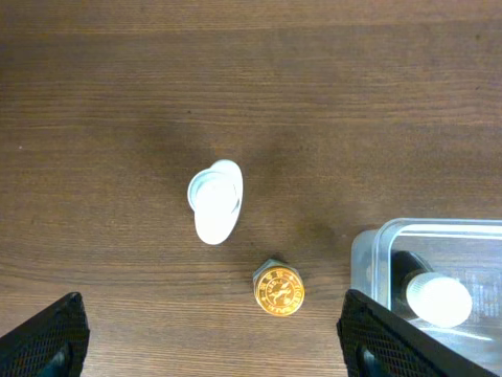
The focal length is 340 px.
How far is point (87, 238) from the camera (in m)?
0.347
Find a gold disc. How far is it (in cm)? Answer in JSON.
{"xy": [279, 286], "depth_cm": 27.4}
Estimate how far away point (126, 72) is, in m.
0.366
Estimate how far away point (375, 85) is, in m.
0.339
